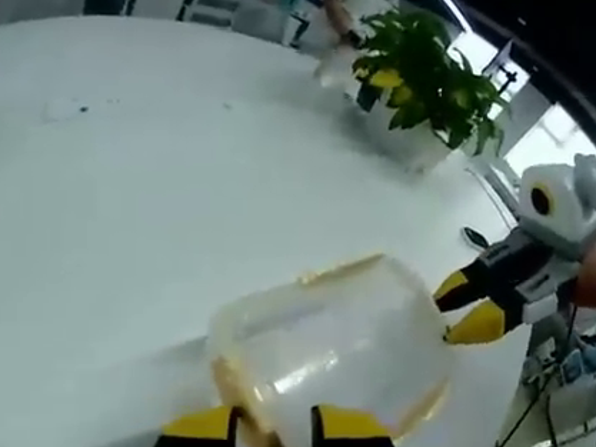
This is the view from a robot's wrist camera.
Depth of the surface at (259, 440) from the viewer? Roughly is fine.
99 millimeters.
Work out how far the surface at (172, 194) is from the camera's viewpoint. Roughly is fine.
261 millimeters.
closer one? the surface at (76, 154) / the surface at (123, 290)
The surface at (123, 290).
